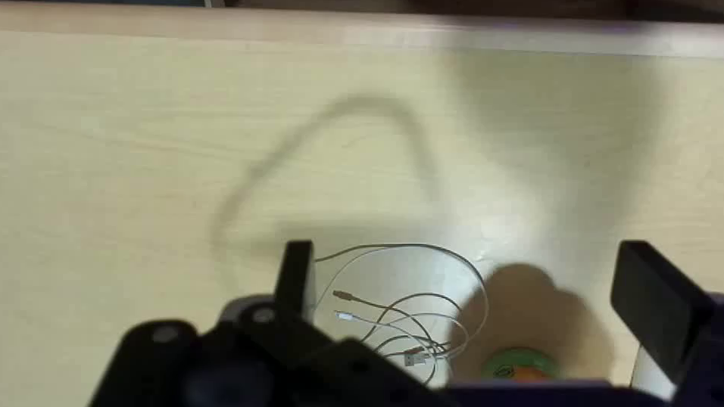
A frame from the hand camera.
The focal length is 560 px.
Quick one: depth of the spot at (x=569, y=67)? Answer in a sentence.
The distance between the lens and the spot at (x=569, y=67) is 50.5 cm.
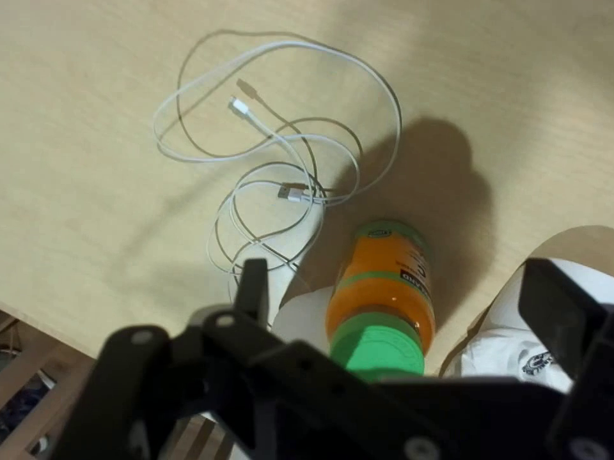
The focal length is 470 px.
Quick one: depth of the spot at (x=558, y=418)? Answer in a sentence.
The distance between the lens and the spot at (x=558, y=418) is 7.7 cm.
